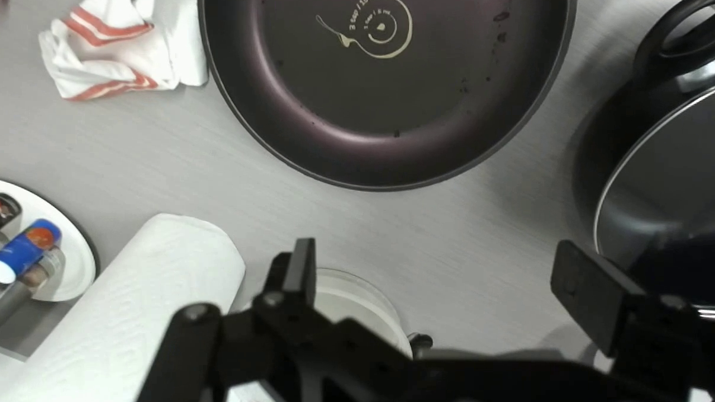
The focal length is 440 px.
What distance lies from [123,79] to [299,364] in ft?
1.376

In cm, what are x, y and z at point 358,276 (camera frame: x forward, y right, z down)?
(61.7, 0.1, 10.7)

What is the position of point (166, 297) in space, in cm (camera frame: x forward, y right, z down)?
(47.8, -21.1, 10.7)

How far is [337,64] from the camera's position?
45.8cm

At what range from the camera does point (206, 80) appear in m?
0.479

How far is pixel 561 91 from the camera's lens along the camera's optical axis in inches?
17.56

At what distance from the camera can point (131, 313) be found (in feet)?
1.474

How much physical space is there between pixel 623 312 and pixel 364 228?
1.489 feet

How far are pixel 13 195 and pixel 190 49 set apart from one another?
362 mm

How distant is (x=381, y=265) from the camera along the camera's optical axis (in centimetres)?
60.2

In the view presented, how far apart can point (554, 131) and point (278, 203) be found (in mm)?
338

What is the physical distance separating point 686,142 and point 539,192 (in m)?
0.146

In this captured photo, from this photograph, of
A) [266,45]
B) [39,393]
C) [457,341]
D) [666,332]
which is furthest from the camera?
[457,341]

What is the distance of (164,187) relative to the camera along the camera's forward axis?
0.574 metres

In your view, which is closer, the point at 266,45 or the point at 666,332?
the point at 666,332

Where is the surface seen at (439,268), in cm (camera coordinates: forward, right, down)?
(59.1, 11.2, 9.2)

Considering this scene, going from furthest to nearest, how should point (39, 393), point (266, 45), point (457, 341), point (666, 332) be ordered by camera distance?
1. point (457, 341)
2. point (266, 45)
3. point (39, 393)
4. point (666, 332)

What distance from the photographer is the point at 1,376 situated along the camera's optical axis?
2.611 ft

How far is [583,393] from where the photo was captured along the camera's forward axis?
0.286 feet

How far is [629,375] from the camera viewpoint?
0.084m

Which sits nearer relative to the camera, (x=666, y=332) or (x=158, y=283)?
(x=666, y=332)

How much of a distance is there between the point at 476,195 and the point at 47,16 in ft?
1.702

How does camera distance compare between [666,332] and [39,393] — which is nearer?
[666,332]
